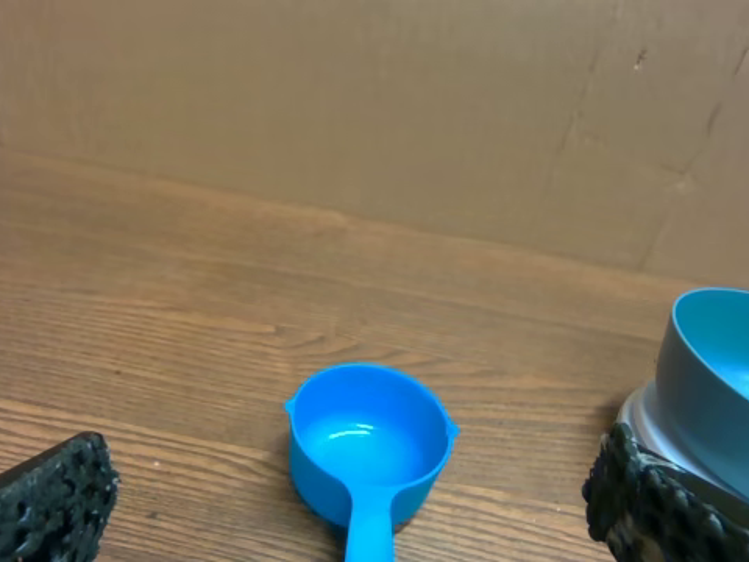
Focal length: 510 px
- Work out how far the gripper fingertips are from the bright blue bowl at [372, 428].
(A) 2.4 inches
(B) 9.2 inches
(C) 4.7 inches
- (B)
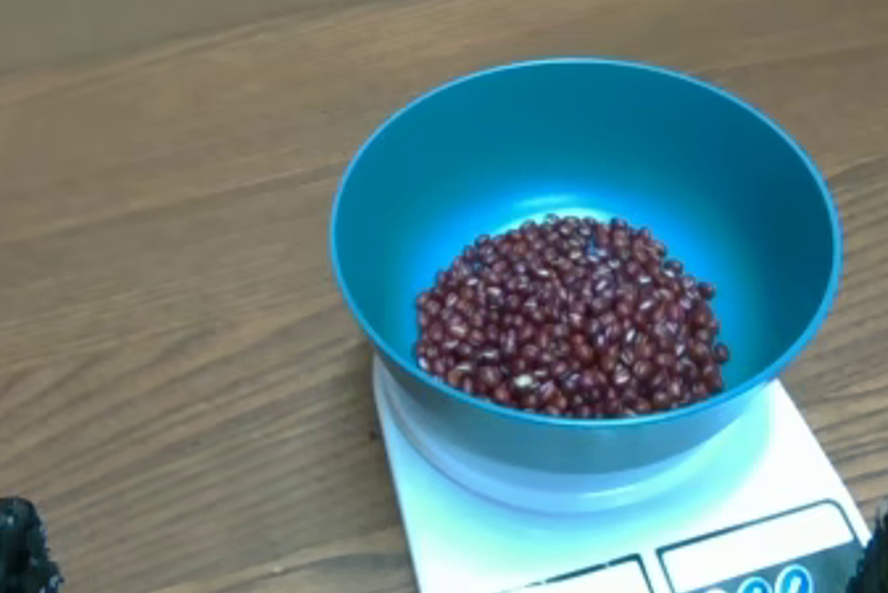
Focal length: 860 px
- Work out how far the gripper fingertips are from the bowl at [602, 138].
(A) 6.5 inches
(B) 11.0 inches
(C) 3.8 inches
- (B)
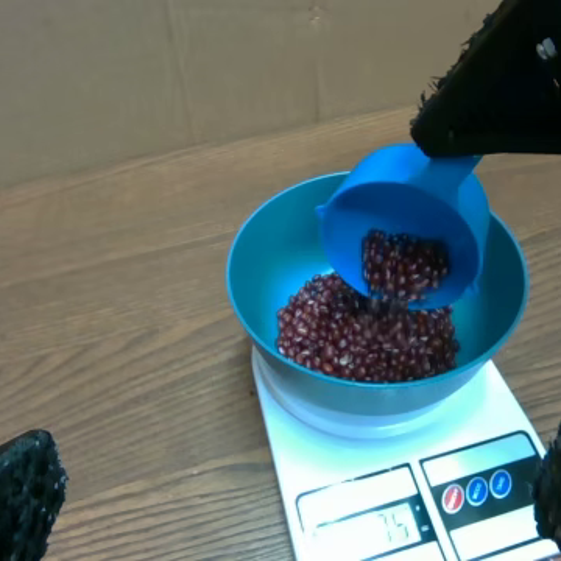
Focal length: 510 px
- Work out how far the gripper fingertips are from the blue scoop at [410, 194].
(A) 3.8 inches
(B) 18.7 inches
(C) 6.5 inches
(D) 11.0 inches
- (C)
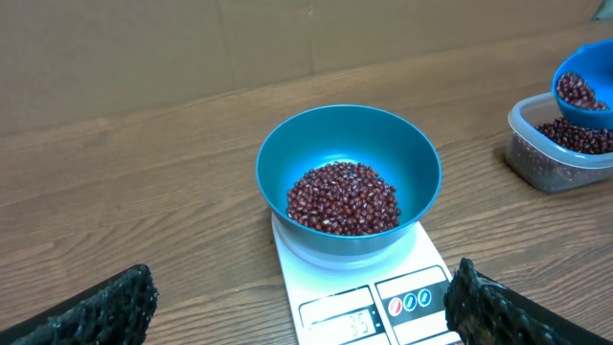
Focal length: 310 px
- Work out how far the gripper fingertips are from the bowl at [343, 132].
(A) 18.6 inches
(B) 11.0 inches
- (B)
